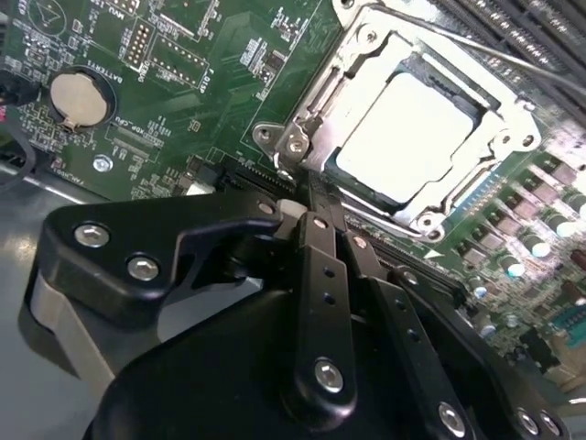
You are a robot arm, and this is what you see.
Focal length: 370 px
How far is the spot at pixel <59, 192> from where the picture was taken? 15.1 cm
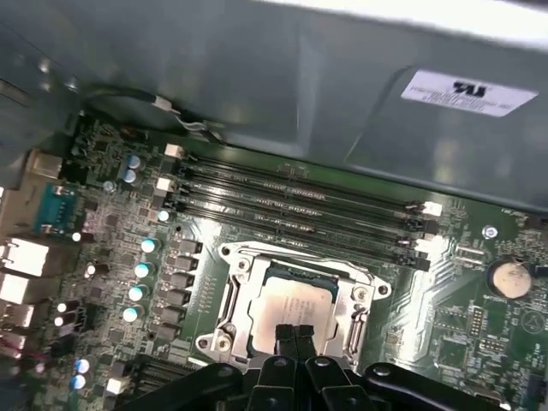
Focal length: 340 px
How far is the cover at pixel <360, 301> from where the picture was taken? 18.9 cm
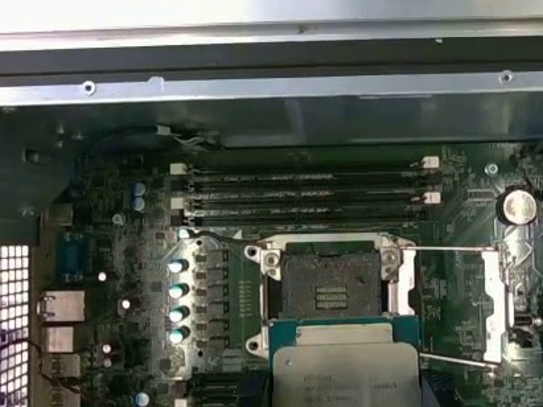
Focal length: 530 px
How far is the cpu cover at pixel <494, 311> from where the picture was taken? 29.8 cm
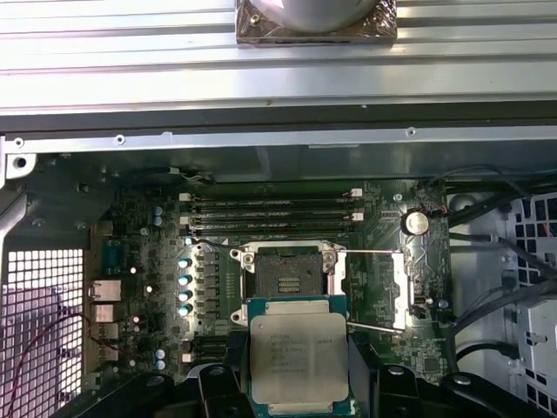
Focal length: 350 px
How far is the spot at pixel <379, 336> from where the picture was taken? 29.7 cm
